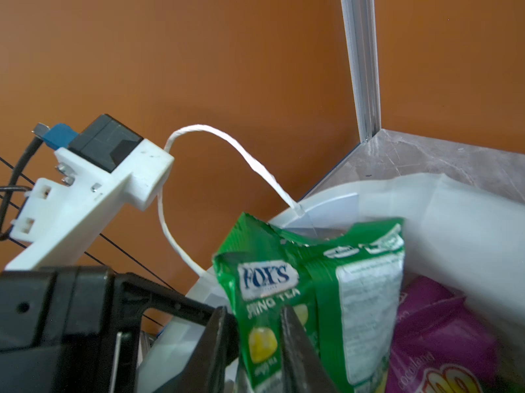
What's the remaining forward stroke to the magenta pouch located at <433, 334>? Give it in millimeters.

Roughly 47 mm

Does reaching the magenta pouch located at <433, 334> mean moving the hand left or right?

Right

